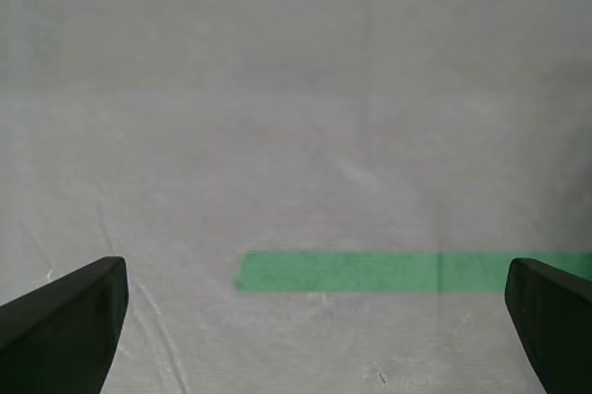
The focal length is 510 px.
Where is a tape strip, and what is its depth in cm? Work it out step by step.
Position in the image: (267, 272)
Edges: (419, 254), (419, 293)
Apparent size = 293 − 254 = 39 px
Real size ≈ 1.9 cm
Depth = focal length × real size ÷ apparent size = 510 × 1.9 ÷ 39 = 24.8 cm
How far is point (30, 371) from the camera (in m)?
0.071
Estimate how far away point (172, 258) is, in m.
0.241
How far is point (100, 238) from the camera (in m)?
0.241
